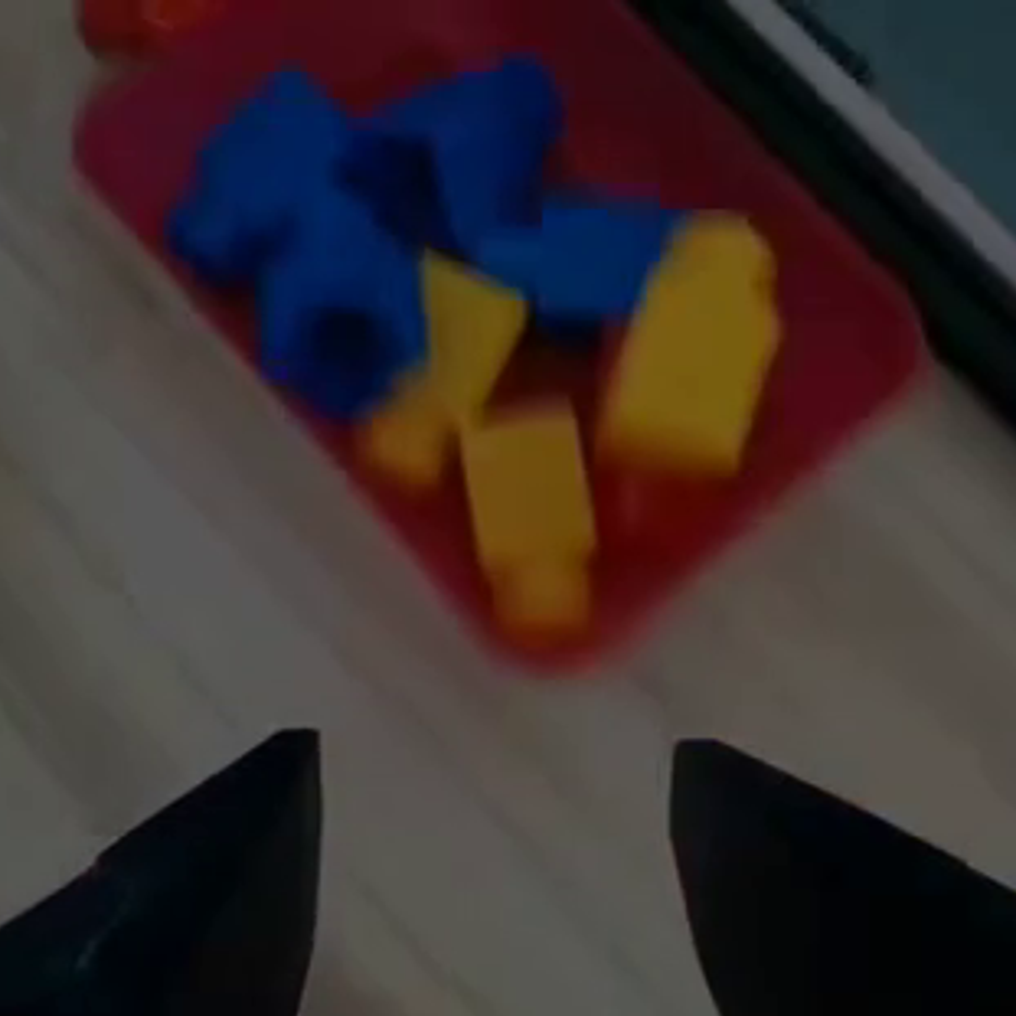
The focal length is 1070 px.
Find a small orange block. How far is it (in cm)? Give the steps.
Location: (707, 331)
Edge pixels: (658, 472), (741, 221)
Size in pixels = sqrt((741 - 658)**2 + (472 - 221)**2) = 264 px
True size ~ 6.3 cm
Depth = focal length * true size / size in pixels = 1070 * 6.3 / 264 = 25.5 cm
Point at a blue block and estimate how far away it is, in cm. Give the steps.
Location: (272, 158)
Edge pixels: (192, 265), (321, 93)
Size in pixels = sqrt((321 - 192)**2 + (265 - 93)**2) = 215 px
True size ~ 5.9 cm
Depth = focal length * true size / size in pixels = 1070 * 5.9 / 215 = 29.4 cm
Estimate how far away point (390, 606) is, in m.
0.311
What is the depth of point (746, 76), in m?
0.300
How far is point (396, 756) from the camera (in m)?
0.307
